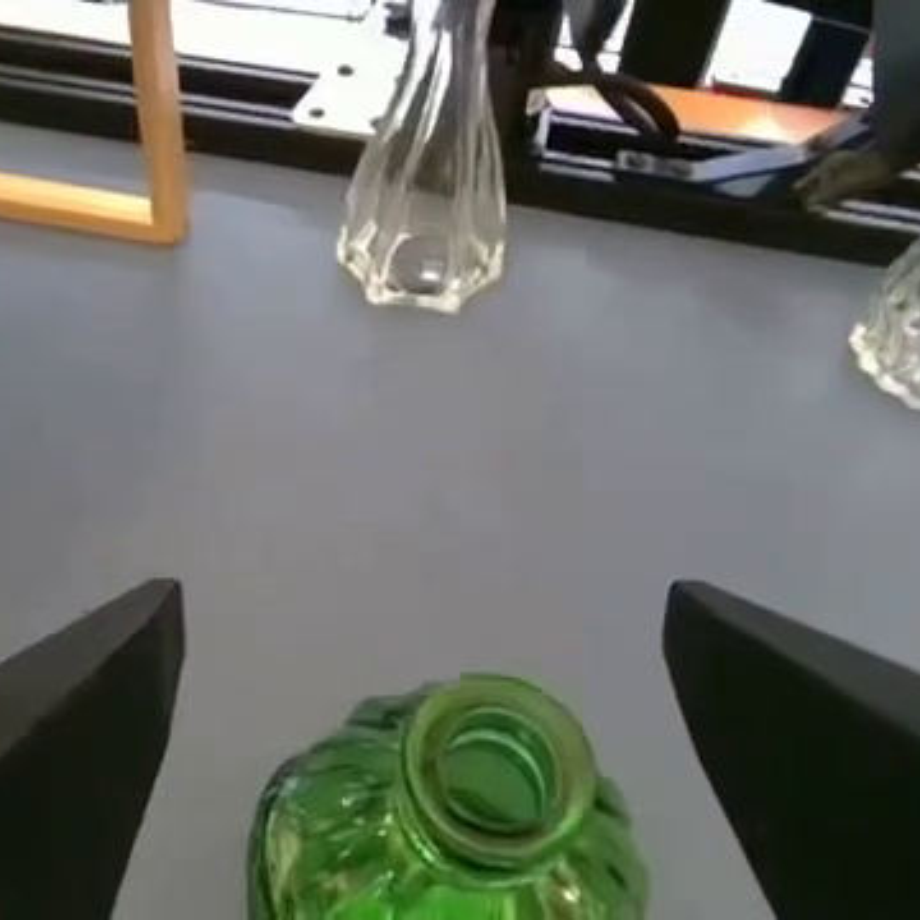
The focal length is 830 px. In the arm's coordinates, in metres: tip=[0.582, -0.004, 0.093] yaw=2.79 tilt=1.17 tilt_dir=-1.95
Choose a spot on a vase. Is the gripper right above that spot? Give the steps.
Vase: pixel (425, 203)
Where the gripper would land: (361, 883)
Gap right in the picture: about 0.022 m
Gap up in the picture: about 0.227 m
Picture right, in the arm's axes = (cos(yaw), sin(yaw)) = (cos(2.79), sin(2.79)) = (-0.939, 0.344)
Picture up, in the arm's axes = (-sin(yaw), cos(yaw)) = (-0.344, -0.939)
Move = gap right * picture right + gap up * picture up = 0.022 * (-0.939, 0.344) + 0.227 * (-0.344, -0.939) = (-0.099, -0.206) m
Target = tip + move = (0.582, -0.004) + (-0.099, -0.206) = (0.483, -0.210) m
Distance to move = sqrt((-0.099)^2 + (-0.206)^2) = 0.229 m
Lined up (within 0.02 m)? 0.229 >= 0.02, so no
